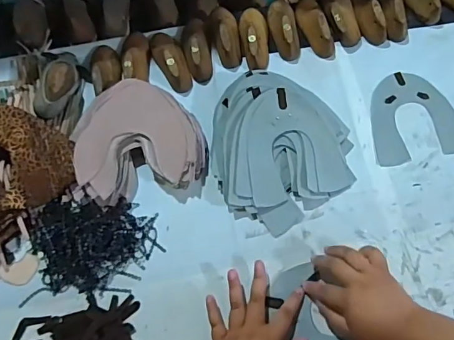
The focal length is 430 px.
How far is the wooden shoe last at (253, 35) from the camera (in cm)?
78.9
